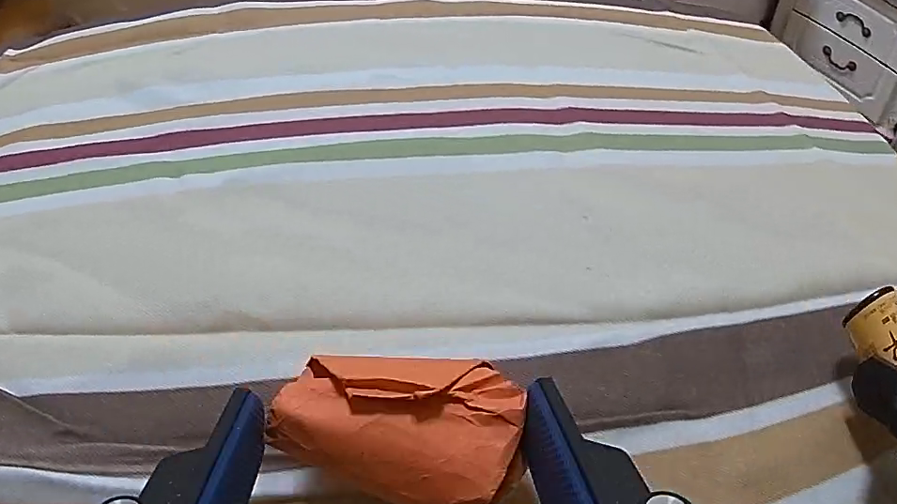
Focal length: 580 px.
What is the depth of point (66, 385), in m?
0.14
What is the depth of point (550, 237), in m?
0.19
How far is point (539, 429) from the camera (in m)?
0.10
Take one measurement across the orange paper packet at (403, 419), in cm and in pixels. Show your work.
Real size ≈ 3.1 cm
Endpoints: (370, 495), (430, 359)
Size in pixels = √((430 − 370)² + (495 − 359)²) = 149 px
